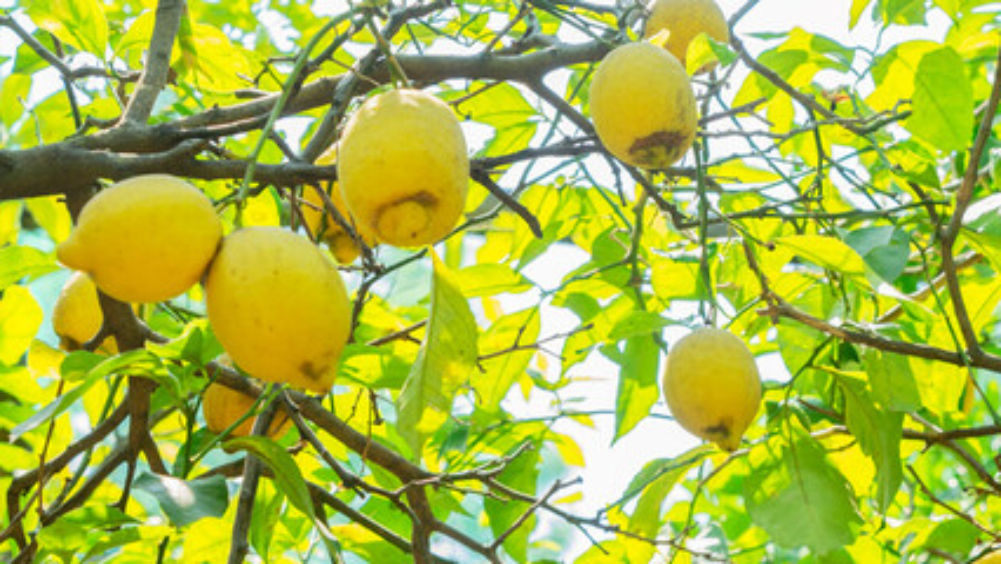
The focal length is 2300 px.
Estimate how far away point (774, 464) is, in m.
1.351
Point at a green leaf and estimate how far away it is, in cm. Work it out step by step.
Position in the image: (438, 360)
Opposite edges: (412, 452), (452, 271)
Size in pixels = sqrt((452 - 412)^2 + (452 - 271)^2) = 185 px
Actual size: about 9.5 cm
Depth = focal length * actual size / size in pixels = 2300 * 9.5 / 185 = 118.1 cm
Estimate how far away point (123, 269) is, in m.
1.024
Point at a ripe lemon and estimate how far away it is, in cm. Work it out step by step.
Position in the image: (278, 309)
Opposite edges: (236, 231), (325, 391)
Size in pixels = sqrt((325 - 236)^2 + (391 - 231)^2) = 183 px
Actual size: about 8.2 cm
Depth = focal length * actual size / size in pixels = 2300 * 8.2 / 183 = 103.1 cm
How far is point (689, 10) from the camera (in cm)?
137.2
